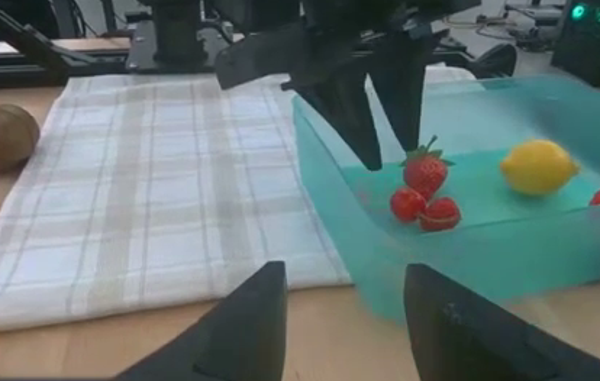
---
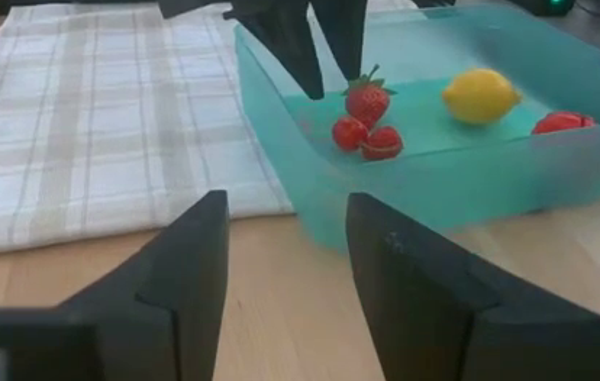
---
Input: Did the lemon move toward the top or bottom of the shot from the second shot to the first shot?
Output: bottom
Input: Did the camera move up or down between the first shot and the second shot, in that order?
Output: down
